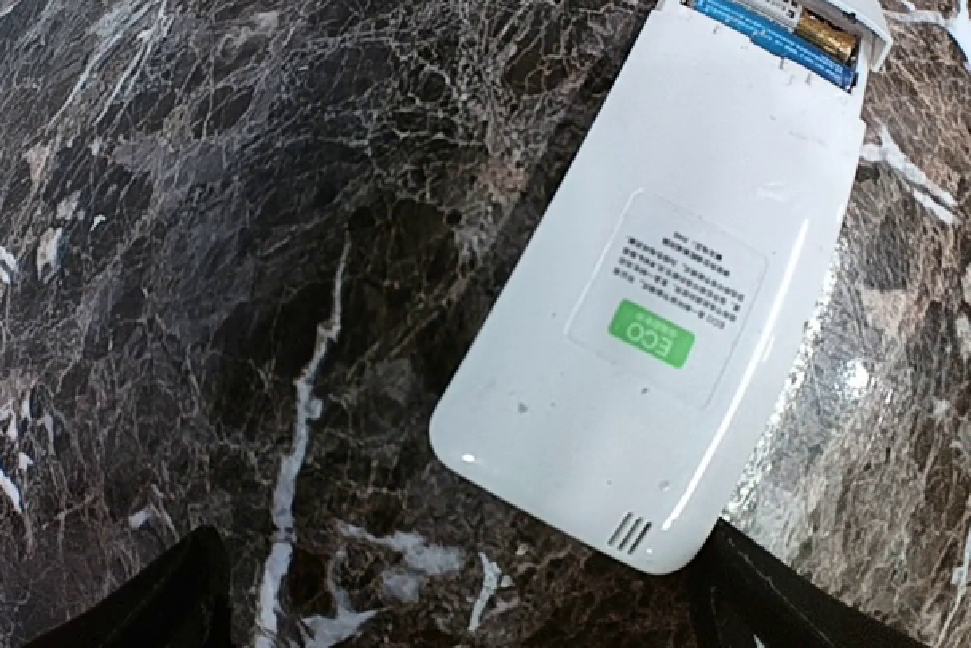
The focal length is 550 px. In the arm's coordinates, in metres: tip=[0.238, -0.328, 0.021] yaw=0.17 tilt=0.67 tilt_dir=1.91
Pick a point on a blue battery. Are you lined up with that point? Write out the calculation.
Blue battery: pixel (764, 32)
Going straight down, the gripper lands at: (466, 547)
Offset right in the picture ≈ 0.072 m
Offset up in the picture ≈ 0.103 m
Picture right, in the arm's axes = (cos(yaw), sin(yaw)) = (cos(0.17), sin(0.17)) = (0.986, 0.169)
Picture up, in the arm's axes = (-sin(yaw), cos(yaw)) = (-0.169, 0.986)
Move = offset right * picture right + offset up * picture up = 0.072 * (0.986, 0.169) + 0.103 * (-0.169, 0.986) = (0.054, 0.114) m
New position = tip + move = (0.238, -0.328) + (0.054, 0.114) = (0.292, -0.214) m
Distance to move = sqrt(0.054^2 + 0.114^2) = 0.126 m
Lined up (within 0.02 m)? 0.126 >= 0.02, so no
